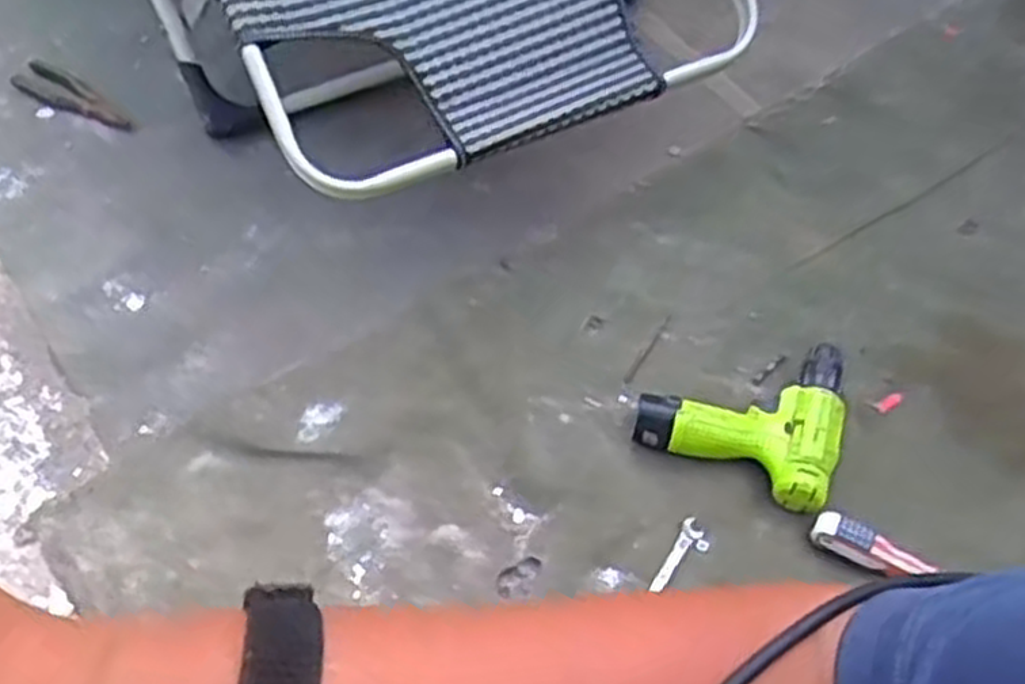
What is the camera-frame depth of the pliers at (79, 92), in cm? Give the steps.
Opposite edges: (19, 72), (134, 129)
True size parallel to the image plane ~ 15.0 cm
Size in the image = sqrt((134 - 19)**2 + (129 - 72)**2) = 128 px
Focal length ~ 990 px
Distance from the camera = focal length * true size / size in the image = 990 * 15.0 / 128 = 116.0 cm
